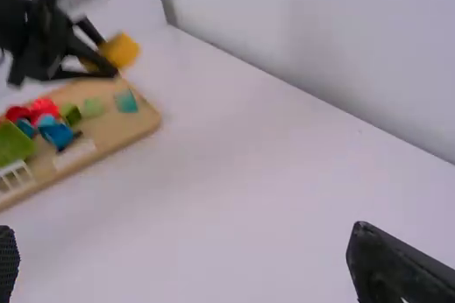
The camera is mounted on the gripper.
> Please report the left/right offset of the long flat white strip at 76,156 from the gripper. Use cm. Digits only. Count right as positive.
-15.4
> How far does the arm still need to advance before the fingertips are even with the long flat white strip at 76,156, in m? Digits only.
0.362
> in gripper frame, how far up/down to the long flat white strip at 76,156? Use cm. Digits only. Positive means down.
20.2
